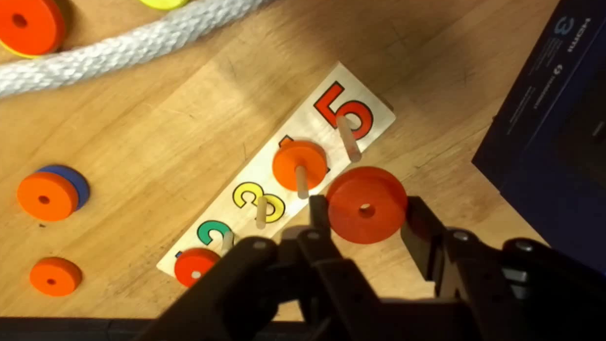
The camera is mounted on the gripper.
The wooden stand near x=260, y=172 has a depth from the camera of 250 mm.
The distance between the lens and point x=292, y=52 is 223 mm.
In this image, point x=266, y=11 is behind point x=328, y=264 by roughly 110 mm.
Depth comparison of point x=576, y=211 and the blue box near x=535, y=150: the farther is the blue box near x=535, y=150.
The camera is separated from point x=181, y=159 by 256 mm.
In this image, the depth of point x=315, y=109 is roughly 230 mm.
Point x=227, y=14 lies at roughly 200 mm from the camera.
